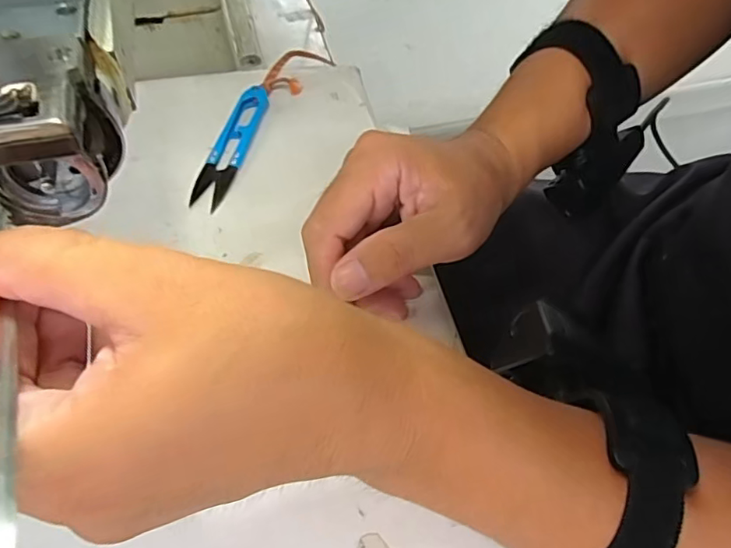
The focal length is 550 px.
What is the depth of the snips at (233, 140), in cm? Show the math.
Edges: (257, 85), (194, 205)
Real span ≈ 8.6 cm
Span in the image = √((257 − 194)² + (205 − 85)²) = 136 px
Distance from the camera = focal length × real span ÷ span in the image = 550 × 8.6 ÷ 136 = 34.8 cm
